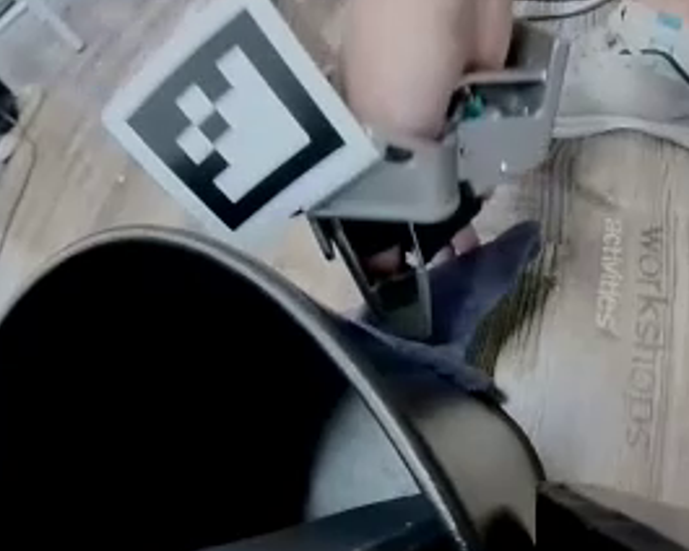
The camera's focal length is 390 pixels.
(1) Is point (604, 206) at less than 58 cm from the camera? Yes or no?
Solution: Yes
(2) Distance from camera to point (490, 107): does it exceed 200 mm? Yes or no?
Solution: No
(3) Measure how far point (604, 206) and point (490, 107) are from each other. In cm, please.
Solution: About 21.5 cm
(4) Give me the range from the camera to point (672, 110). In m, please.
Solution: About 0.244 m
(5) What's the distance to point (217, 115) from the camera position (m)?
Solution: About 0.124 m
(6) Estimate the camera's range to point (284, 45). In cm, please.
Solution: About 11.2 cm
